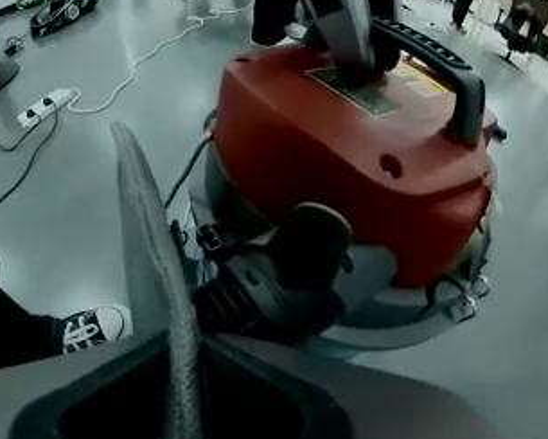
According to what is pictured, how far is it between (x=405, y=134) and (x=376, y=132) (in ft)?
0.07

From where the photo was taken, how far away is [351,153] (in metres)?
0.14

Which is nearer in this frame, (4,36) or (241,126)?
(241,126)

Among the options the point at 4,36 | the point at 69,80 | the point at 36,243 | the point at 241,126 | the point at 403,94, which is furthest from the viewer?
the point at 4,36

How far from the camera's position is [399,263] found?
0.17 metres

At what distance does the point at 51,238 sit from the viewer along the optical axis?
0.50 metres

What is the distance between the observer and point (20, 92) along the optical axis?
0.81 m

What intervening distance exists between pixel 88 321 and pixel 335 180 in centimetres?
45.1

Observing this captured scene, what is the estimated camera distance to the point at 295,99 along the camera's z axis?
0.15m

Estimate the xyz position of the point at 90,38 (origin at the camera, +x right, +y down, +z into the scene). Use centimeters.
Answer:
(-104.1, -112.3, 118.4)

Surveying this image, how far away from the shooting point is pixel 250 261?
0.468 ft

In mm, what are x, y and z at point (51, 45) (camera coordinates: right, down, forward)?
(-1320, -1117, 1116)

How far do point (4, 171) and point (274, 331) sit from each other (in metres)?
0.96

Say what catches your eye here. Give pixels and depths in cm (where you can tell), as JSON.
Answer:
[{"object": "dust bag", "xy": [159, 339]}, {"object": "black round fitting", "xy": [300, 258], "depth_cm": 13.4}, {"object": "dark shoe", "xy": [88, 328], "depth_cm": 36.3}]

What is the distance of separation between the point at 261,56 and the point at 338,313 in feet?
0.59

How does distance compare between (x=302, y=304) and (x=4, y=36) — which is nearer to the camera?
(x=302, y=304)

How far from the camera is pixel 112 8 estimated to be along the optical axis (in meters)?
1.60

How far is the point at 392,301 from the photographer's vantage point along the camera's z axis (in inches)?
7.22
